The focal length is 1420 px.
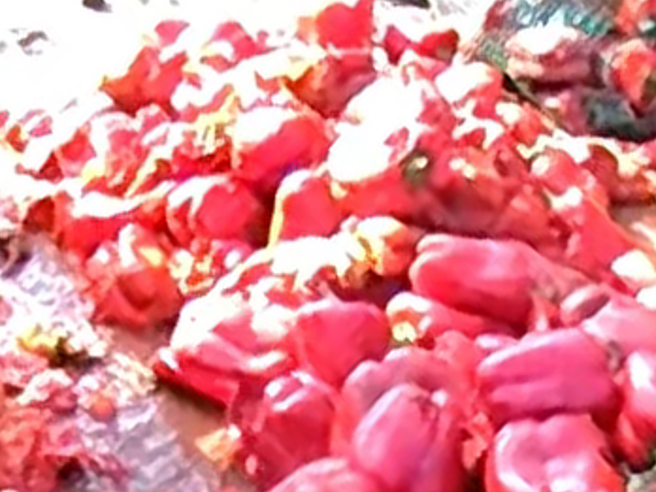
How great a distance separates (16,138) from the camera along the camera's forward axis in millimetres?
1174

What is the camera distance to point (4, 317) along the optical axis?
3.541ft

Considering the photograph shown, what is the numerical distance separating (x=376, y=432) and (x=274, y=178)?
0.331m

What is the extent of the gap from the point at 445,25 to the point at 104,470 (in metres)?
0.538

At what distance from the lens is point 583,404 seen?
0.750 m

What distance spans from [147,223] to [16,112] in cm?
21.5

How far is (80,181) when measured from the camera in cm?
112.1

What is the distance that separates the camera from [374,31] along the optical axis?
1.313 m

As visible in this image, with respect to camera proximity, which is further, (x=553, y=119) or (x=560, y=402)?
(x=553, y=119)

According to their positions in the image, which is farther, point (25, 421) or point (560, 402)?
point (25, 421)

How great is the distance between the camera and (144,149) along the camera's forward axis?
110.2 centimetres

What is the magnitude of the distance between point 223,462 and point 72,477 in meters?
0.103

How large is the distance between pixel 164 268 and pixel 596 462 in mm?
446

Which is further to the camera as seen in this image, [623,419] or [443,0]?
[443,0]

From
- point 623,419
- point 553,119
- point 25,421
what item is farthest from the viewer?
point 553,119

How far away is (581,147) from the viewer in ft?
3.896

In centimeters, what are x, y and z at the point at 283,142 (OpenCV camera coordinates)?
(-3.3, -7.7, 105.9)

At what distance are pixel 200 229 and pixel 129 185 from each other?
7.7 centimetres

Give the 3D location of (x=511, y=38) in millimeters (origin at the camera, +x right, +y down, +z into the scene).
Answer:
(159, -179, 1229)

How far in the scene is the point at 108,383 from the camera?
1.037 metres

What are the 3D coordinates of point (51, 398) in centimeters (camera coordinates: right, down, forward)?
(-19.7, 10.9, 101.6)

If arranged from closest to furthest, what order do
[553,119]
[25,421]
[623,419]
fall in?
[623,419] < [25,421] < [553,119]

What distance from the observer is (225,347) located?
3.133 feet
